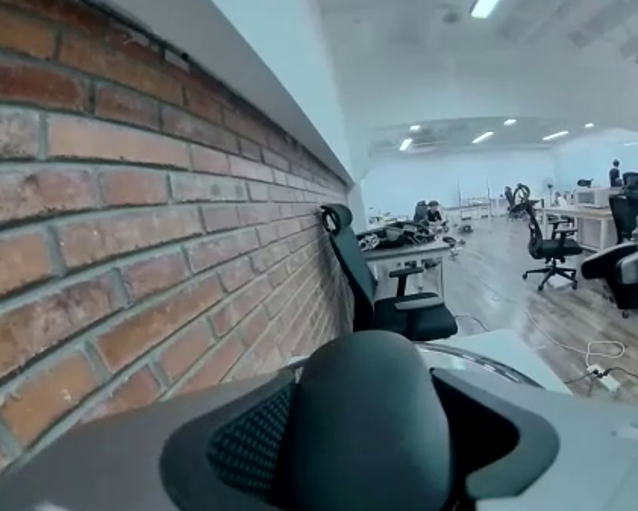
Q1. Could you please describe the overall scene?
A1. The scene is a spacious indoor workspace with a brick wall along the left and white surfaces above. Dark office chairs and desks are spread across the room, with a dark rounded object close to the camera at the bottom. Lights are mounted on the ceiling, and white and dark cables lie on the floor to the right.

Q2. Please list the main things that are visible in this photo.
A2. The photo shows a brick wall, office chairs, desks, ceiling lights, cables, a wooden-look floor and people in the background.

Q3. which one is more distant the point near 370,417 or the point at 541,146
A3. The point at 541,146.

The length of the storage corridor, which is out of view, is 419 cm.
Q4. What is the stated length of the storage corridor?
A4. 419 cm.

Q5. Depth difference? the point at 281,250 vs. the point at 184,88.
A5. 1.2 feet.

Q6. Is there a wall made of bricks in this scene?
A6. Yes, there is a brick wall on the left side of the scene.

